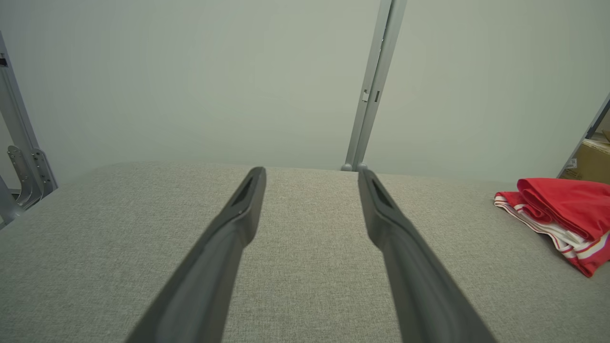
**Guess how far point <268, 286> is from the lens. Use centimetres. Leave out the unit.**
22.9

**Which sits further from the lens, point <116, 20> or point <132, 128>?**
point <132, 128>

**What distance separates point <461, 41> from the camera (centimetres)? Leave out the unit.**
64.6

**How far does the camera sit from point <124, 115> (centimetres)? Leave out the unit.**
56.7

**distance from point <461, 41> to point <116, 20> (centimetres)? Leave out the unit.**
86.3

**Does point <526, 29> fall at a range of less than 100 cm from the camera? True or false?**
True

